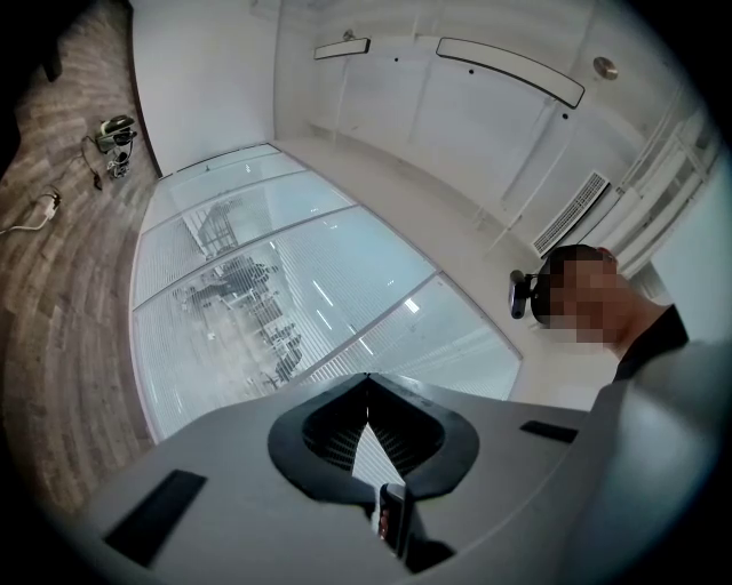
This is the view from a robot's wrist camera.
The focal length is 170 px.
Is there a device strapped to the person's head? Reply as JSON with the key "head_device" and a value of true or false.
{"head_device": true}
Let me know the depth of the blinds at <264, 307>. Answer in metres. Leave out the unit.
0.93
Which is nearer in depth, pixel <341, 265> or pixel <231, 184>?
pixel <341, 265>
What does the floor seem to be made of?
Wood or wood-look planks
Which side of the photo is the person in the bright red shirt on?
The person is on the right side, but the shirt is black, not red.
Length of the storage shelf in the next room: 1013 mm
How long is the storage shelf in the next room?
The storage shelf in the next room is 1013 mm long.
